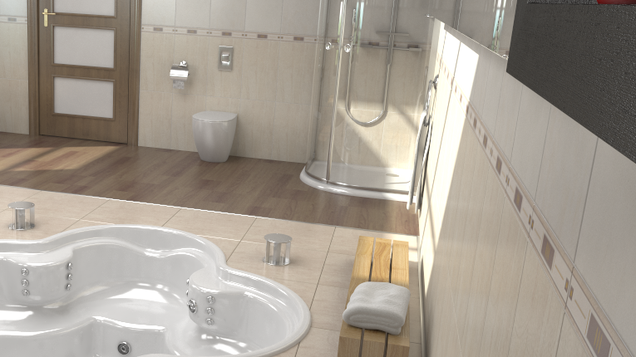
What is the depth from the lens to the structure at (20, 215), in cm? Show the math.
Edges: (21, 201), (21, 230)
Real size across the view ≈ 16.8 cm
Apparent size = 230 - 201 = 29 px
Focal length ≈ 740 px
Depth = focal length * real size / apparent size = 740 * 16.8 / 29 = 428.7 cm
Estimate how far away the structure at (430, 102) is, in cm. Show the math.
Edges: (434, 76), (425, 125)
Real size across the view ≈ 30.9 cm
Apparent size = sqrt((434 - 425)^2 + (125 - 76)^2) = 50 px
Depth = focal length * real size / apparent size = 740 * 30.9 / 50 = 457.3 cm
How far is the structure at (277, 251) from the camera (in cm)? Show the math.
Edges: (277, 233), (277, 265)
Real size across the view ≈ 17.2 cm
Apparent size = 265 - 233 = 32 px
Depth = focal length * real size / apparent size = 740 * 17.2 / 32 = 397.8 cm
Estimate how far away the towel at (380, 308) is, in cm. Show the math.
Edges: (349, 300), (407, 312)
Real size across the view ≈ 24.0 cm
Apparent size = sqrt((407 - 349)^2 + (312 - 300)^2) = 59 px
Depth = focal length * real size / apparent size = 740 * 24.0 / 59 = 301.0 cm
